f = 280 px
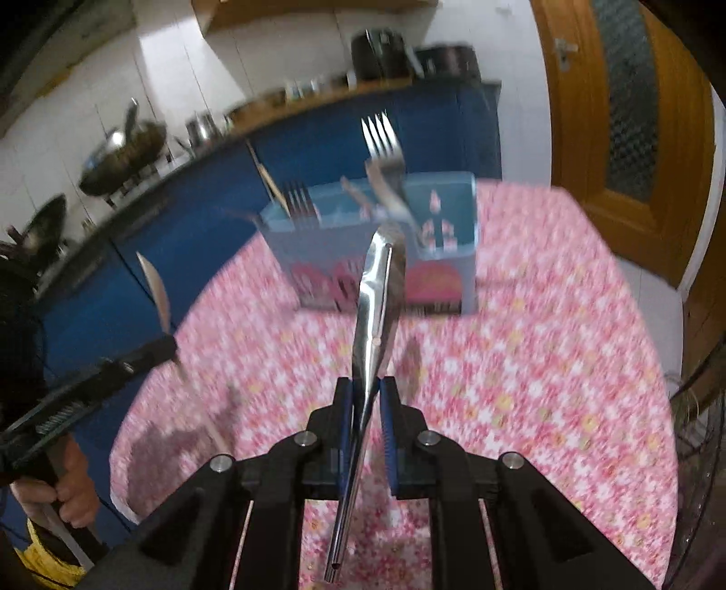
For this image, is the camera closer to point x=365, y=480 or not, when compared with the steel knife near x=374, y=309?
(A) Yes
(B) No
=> B
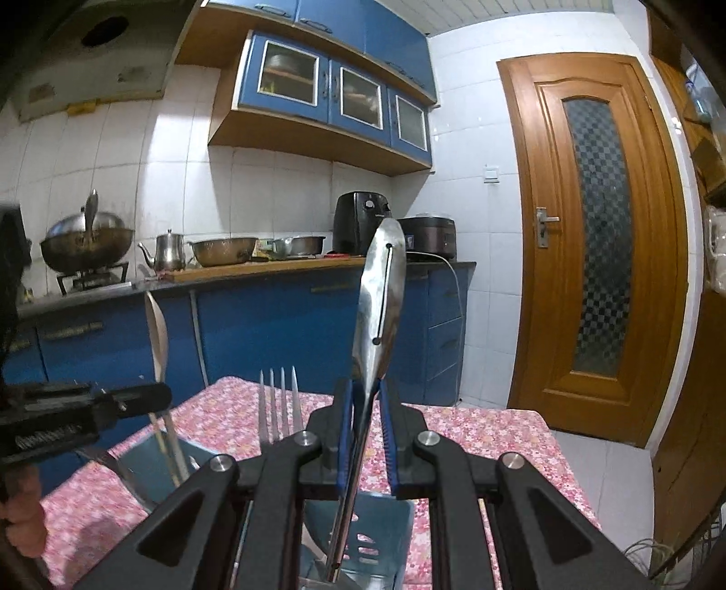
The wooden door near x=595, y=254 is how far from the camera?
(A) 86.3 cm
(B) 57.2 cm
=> A
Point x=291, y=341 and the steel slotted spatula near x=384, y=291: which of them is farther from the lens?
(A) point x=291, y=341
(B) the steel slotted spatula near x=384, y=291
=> A
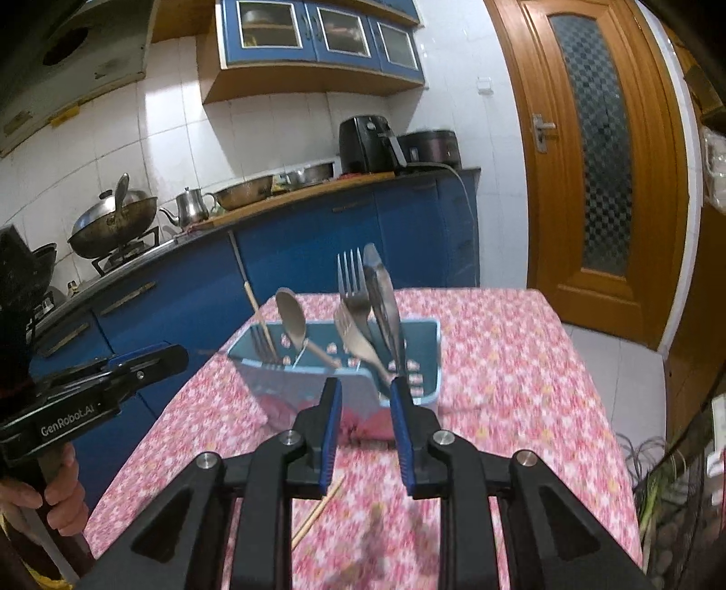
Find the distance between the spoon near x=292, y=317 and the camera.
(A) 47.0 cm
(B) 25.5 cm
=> B
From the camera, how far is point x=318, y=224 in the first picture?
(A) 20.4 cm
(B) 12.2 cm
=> A
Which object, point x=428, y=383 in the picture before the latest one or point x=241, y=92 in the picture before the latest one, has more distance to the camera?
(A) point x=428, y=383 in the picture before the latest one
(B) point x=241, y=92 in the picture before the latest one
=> A
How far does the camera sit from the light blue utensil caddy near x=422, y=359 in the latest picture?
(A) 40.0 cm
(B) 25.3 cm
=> B
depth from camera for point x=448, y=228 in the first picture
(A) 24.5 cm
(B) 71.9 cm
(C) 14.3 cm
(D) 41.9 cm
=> A
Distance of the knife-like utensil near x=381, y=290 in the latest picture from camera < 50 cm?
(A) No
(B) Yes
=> B
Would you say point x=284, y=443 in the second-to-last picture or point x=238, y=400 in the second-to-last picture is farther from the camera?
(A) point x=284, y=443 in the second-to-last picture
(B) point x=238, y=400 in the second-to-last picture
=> B
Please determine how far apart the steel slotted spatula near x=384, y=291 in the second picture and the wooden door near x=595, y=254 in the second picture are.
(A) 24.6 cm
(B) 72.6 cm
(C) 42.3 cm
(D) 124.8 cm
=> D
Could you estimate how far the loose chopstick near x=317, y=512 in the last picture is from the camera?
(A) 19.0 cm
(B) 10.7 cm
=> A
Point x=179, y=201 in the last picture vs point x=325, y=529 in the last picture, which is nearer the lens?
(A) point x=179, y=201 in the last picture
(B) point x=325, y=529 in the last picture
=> B
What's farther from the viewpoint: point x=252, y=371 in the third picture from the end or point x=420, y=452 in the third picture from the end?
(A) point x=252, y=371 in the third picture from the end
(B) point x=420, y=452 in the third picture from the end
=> A
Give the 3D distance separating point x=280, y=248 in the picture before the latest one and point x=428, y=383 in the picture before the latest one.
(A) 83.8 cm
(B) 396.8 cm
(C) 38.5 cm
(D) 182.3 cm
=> A
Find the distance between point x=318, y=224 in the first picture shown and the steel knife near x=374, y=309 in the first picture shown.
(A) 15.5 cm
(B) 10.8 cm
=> B
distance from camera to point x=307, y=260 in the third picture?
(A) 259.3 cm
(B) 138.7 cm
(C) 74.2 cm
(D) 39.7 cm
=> C
